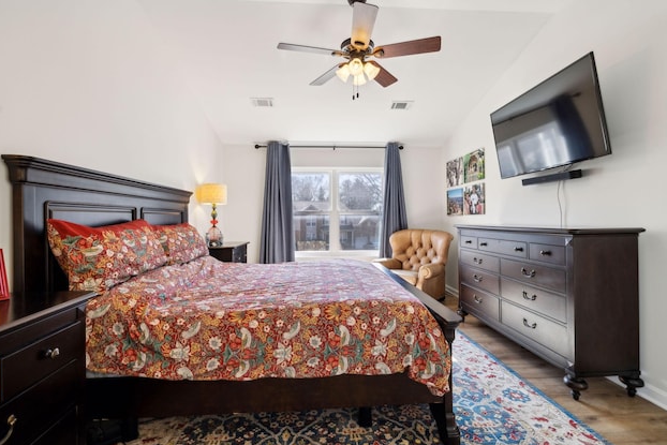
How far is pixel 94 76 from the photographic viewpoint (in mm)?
2009

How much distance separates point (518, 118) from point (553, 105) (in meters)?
0.40

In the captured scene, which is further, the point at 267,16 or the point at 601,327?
the point at 267,16

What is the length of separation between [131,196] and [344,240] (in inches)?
132

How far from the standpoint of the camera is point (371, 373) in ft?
5.02

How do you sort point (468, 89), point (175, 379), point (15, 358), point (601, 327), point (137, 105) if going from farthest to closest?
point (468, 89)
point (137, 105)
point (601, 327)
point (175, 379)
point (15, 358)

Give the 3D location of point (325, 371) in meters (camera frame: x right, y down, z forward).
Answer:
(-0.04, 0.70, 1.50)

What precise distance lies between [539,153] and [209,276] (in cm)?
279

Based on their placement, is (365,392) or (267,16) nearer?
(365,392)

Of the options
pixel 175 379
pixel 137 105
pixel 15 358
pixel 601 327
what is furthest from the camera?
pixel 137 105

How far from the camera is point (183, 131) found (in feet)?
11.1

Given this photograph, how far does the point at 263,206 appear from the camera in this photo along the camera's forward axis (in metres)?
4.83

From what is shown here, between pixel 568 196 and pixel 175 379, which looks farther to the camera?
pixel 568 196

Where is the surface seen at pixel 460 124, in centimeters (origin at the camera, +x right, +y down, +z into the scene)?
(177, -137, 444)

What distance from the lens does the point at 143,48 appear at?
2568mm

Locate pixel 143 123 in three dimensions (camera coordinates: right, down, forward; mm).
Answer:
(-1547, -802, 2569)

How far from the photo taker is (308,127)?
4466 mm

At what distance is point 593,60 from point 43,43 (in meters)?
3.16

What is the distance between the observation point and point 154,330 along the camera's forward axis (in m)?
1.43

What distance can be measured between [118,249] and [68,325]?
1.92 ft

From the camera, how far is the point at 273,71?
3.32 meters

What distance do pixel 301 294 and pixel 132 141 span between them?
184 centimetres

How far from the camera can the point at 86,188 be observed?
1.84 m
